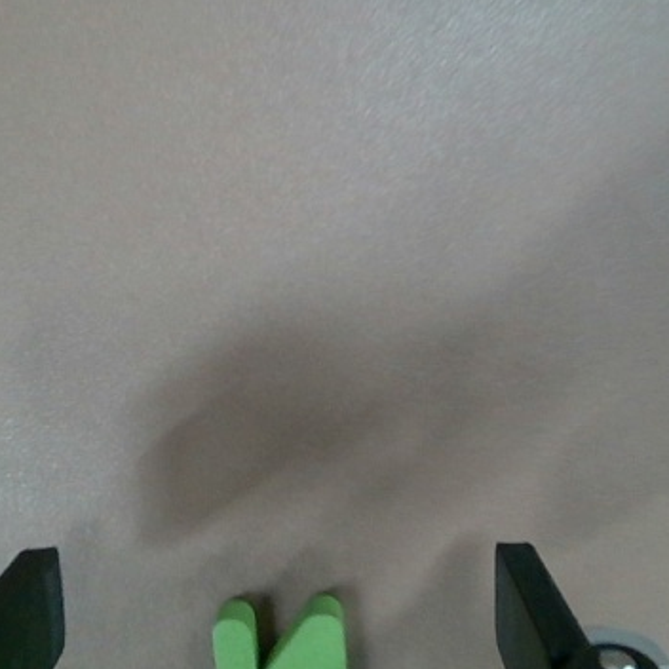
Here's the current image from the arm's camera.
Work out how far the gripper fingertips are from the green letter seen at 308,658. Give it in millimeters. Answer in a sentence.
The green letter seen at 308,658 lies roughly 23 millimeters from the fingertips.
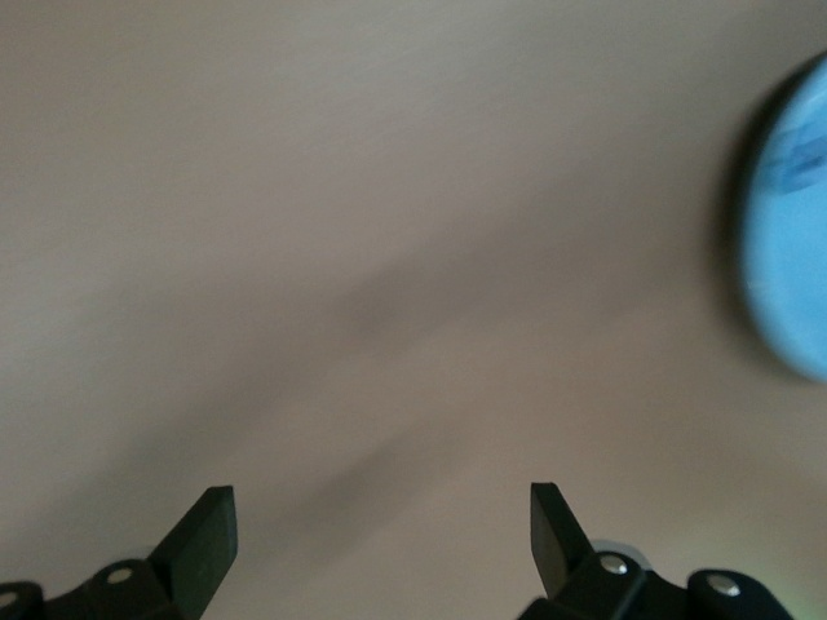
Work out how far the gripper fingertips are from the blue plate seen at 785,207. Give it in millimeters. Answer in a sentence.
The blue plate seen at 785,207 lies roughly 269 millimeters from the fingertips.
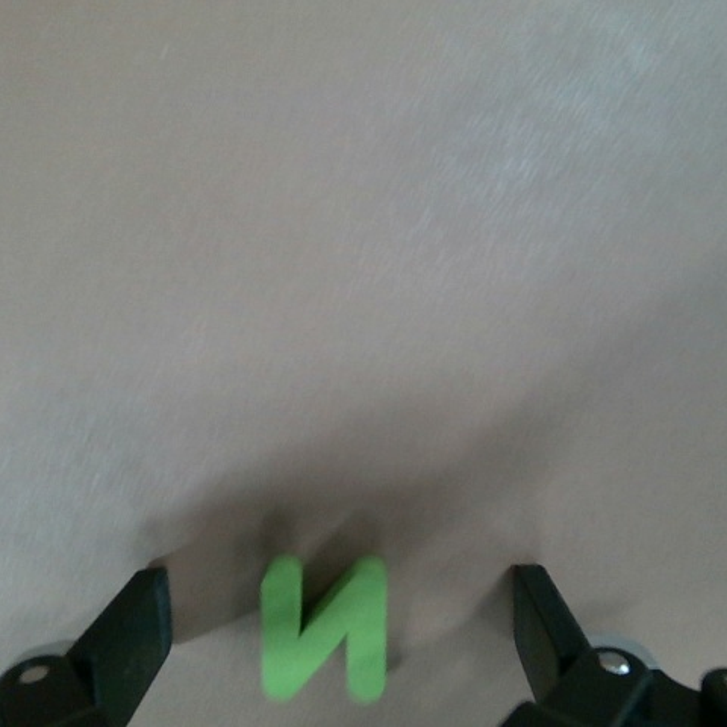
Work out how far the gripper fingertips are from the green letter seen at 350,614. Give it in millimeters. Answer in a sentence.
The green letter seen at 350,614 lies roughly 26 millimeters from the fingertips.
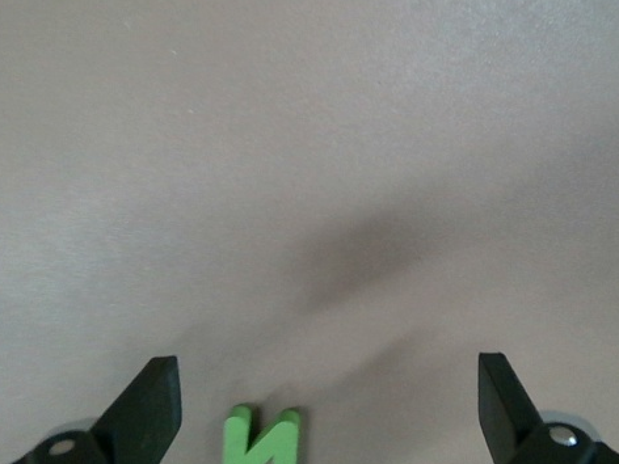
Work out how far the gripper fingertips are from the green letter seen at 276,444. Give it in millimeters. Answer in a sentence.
The green letter seen at 276,444 lies roughly 67 millimeters from the fingertips.
